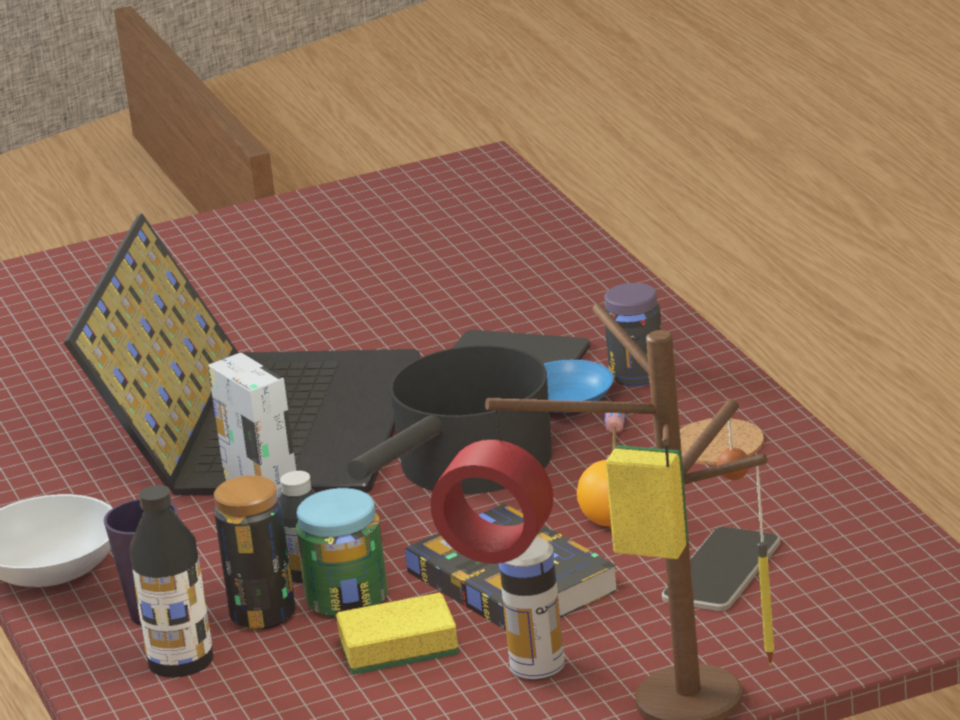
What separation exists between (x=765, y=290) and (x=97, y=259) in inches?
68.59

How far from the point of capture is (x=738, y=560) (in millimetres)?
3490

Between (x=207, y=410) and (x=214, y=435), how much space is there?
62 millimetres

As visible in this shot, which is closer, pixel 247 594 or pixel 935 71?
pixel 247 594

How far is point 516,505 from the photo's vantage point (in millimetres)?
3657

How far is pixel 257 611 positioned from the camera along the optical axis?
345.9 centimetres

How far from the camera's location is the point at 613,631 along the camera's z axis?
340.5 centimetres

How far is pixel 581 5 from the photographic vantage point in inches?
279.89

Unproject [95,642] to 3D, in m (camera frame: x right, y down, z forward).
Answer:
(-0.387, 0.285, 3.484)

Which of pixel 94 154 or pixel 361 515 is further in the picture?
pixel 94 154

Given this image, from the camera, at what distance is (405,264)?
4.240 meters

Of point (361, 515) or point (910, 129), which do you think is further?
point (910, 129)

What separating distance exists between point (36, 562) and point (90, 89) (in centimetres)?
322.8

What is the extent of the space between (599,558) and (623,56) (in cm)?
344.7

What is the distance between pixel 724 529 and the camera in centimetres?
355.0

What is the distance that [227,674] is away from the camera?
3403 millimetres

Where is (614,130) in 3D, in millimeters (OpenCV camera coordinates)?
(252, -431, 6491)
